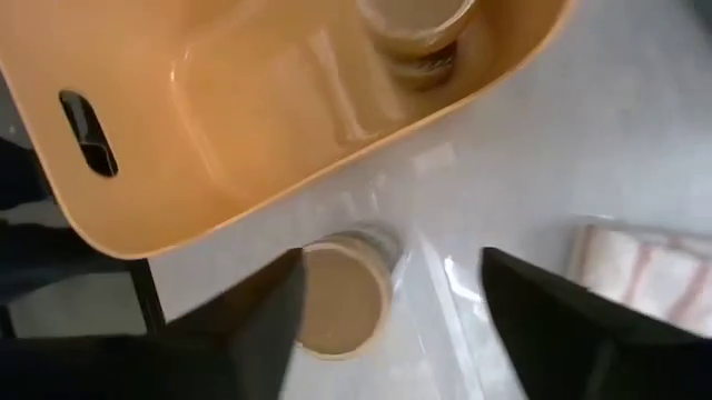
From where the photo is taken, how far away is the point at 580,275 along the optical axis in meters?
0.237

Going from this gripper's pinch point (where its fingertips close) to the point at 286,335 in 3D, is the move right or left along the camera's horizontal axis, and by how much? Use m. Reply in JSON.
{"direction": "left", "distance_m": 0.028}

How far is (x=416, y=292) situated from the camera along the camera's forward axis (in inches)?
10.94

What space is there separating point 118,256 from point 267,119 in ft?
0.492

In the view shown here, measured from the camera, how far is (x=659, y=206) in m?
0.241

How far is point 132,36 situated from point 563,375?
327 millimetres

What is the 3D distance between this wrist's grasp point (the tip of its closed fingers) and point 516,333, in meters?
0.038

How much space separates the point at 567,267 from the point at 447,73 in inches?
6.32

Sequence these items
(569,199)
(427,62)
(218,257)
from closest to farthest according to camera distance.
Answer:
(427,62) → (569,199) → (218,257)

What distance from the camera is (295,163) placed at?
28.7 cm

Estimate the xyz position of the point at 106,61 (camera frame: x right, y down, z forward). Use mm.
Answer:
(-180, -99, 254)

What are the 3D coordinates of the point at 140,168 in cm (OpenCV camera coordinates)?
(-15.1, -2.3, 24.8)

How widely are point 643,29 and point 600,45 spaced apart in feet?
0.089

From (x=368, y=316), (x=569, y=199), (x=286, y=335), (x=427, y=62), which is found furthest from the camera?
(x=569, y=199)

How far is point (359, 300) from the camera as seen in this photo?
0.172 metres

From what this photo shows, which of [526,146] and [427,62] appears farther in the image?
[526,146]

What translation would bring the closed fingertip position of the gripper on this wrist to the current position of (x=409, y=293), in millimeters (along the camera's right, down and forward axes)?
(29, 53, 170)

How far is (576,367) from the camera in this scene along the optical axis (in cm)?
6.5

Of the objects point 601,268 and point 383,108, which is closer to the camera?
point 601,268

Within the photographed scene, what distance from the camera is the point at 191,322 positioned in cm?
6.3

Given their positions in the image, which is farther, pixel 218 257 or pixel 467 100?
pixel 218 257

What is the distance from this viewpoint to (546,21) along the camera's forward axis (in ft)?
0.490

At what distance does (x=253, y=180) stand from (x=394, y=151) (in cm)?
11.7

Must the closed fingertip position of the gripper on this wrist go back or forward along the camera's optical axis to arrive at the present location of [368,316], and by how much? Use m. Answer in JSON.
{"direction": "forward", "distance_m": 0.061}

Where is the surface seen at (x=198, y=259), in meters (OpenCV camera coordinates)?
(-0.142, 0.052, 0.318)

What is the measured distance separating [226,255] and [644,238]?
312mm

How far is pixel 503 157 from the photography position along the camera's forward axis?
0.262 metres
